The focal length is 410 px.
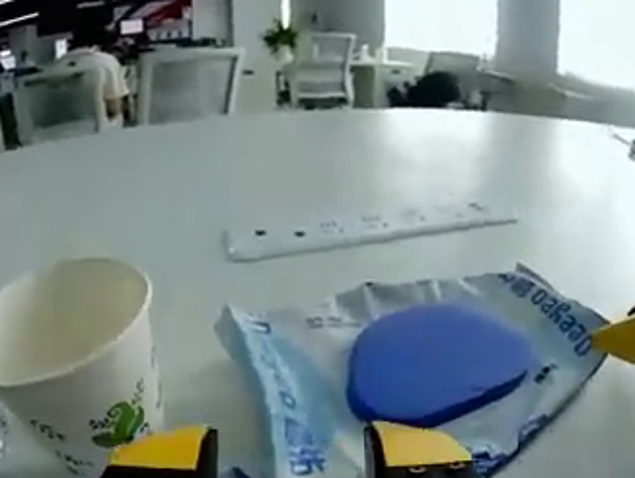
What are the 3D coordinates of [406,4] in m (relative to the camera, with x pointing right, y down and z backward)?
(0.933, -2.335, -3.601)

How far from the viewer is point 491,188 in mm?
482

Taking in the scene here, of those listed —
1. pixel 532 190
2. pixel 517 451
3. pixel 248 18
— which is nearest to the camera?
pixel 517 451

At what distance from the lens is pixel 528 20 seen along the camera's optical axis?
2.331 m

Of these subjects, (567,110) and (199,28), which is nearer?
(567,110)

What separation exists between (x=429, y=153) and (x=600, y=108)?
2.026m

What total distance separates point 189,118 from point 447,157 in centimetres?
120.8

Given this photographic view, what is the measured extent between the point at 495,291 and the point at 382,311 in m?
0.084

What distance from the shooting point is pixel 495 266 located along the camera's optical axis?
0.313 metres

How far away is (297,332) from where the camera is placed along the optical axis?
0.216 metres

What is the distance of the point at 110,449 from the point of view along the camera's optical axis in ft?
0.395

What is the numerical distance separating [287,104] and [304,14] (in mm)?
3449

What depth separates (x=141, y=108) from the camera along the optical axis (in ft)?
4.366

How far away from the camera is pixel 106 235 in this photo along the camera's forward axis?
0.344 metres

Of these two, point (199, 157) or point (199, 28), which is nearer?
point (199, 157)

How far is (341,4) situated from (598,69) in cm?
359.9

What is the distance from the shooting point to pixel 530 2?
2.258 metres

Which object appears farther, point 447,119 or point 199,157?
point 447,119

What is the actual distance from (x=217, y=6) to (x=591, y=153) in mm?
5858

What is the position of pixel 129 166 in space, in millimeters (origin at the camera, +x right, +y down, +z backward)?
(-264, -105, -536)

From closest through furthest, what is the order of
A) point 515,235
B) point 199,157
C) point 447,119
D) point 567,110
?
point 515,235
point 199,157
point 447,119
point 567,110

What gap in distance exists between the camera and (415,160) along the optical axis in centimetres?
56.4

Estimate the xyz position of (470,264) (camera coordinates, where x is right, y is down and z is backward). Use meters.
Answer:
(0.124, 0.019, -0.316)
